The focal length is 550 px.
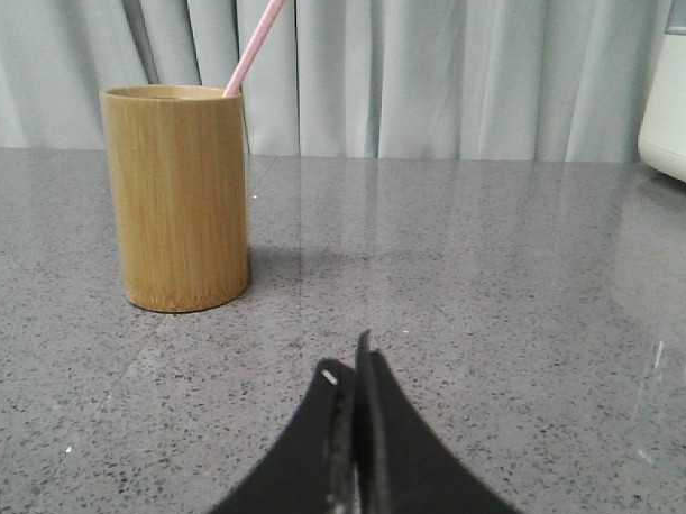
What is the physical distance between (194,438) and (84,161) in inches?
22.73

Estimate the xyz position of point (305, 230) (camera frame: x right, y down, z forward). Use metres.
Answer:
(-0.033, -0.024, 0.493)

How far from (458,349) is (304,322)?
0.305 feet

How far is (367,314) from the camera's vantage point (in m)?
0.349

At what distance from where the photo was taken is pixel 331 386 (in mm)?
98

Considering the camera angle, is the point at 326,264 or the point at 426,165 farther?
the point at 426,165

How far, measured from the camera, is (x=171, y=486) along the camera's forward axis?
0.721 feet

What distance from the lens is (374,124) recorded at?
0.759 metres

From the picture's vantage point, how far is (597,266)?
0.427m

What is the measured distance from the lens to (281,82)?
2.388 feet

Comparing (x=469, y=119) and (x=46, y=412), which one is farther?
(x=469, y=119)

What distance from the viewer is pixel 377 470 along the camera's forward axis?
0.243 ft

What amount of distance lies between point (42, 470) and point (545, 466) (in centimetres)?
20.5

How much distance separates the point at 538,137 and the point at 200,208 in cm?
56.2

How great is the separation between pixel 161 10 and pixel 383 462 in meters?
0.740

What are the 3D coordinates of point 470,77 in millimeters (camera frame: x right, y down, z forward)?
(167, -234, 721)

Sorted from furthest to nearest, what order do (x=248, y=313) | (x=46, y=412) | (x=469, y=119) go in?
1. (x=469, y=119)
2. (x=248, y=313)
3. (x=46, y=412)

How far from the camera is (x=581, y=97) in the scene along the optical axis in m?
0.716

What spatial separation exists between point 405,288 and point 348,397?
293 mm

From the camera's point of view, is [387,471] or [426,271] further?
[426,271]

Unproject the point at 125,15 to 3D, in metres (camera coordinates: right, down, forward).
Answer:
(-0.271, -0.301, 0.689)

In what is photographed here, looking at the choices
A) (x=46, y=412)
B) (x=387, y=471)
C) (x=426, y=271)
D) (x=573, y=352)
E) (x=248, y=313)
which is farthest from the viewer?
(x=426, y=271)

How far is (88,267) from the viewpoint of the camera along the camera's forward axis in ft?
1.349
